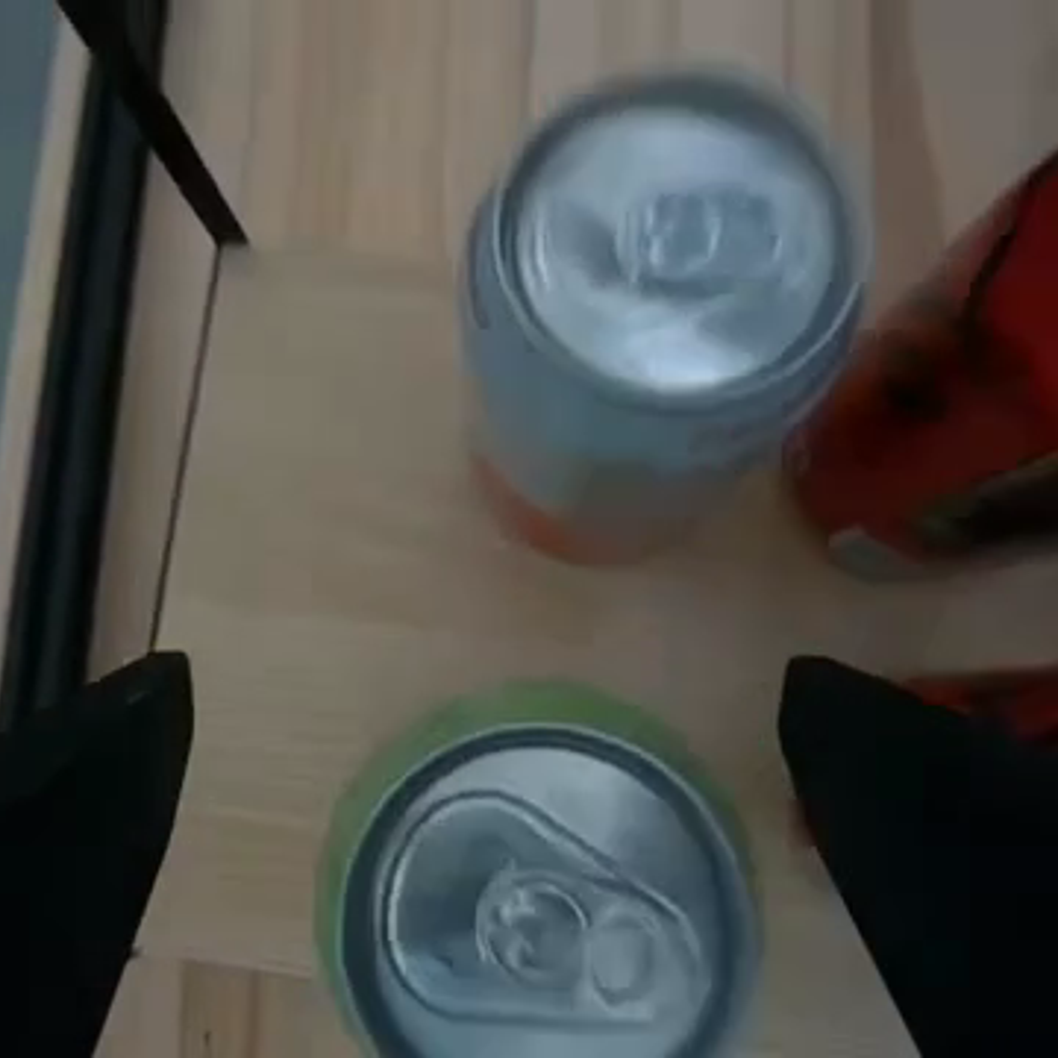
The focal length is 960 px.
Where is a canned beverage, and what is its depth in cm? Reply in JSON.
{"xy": [662, 263], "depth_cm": 14.1}
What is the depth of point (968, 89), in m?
0.318
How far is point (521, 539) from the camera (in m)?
0.255
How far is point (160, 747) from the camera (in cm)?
9.5
